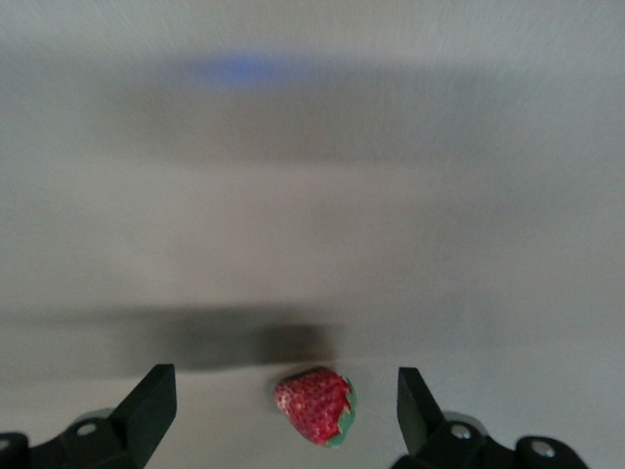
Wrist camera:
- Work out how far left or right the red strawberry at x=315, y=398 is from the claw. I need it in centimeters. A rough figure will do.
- Estimate: 1 cm to the right.
